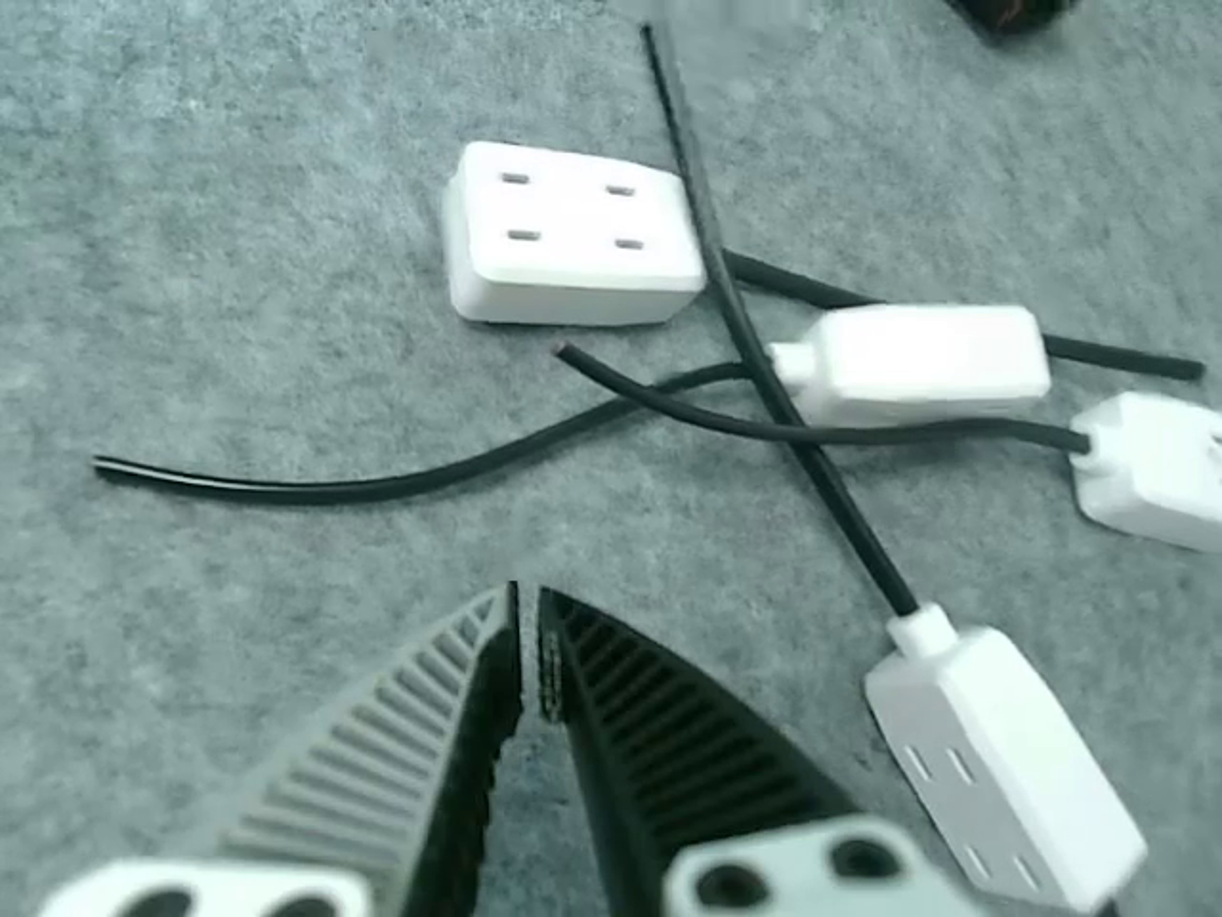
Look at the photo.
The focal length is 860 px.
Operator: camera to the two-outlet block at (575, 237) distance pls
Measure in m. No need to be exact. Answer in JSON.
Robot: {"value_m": 0.16}
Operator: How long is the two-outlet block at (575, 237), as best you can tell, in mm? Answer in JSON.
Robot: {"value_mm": 50}
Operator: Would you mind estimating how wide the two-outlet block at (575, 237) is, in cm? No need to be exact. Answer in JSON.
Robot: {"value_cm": 3}
